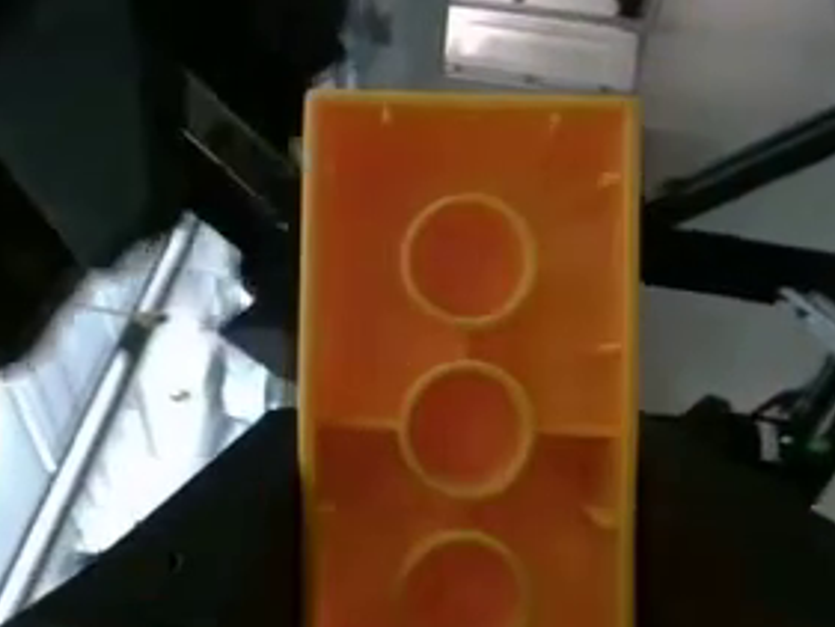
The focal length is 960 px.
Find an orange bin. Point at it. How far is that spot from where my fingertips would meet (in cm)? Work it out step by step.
Where the fingertips would meet: pixel (456, 447), depth ≈ 10.9 cm
Orange bin: pixel (468, 268), depth ≈ 9.2 cm
Ahead = object depth - fingertip depth = 9.2 - 10.9 = -1.7 cm
Right of the fingertips ≈ -0.1 cm
Down from the fingertips ≈ -2.0 cm
Straight-line distance = √(ahead² + right² + down²) = √((-1.7)² + (-0.1)² + (-2.0)²) = 2.6 cm
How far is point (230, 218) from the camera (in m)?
0.202
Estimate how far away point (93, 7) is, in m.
0.121
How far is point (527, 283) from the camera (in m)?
0.090
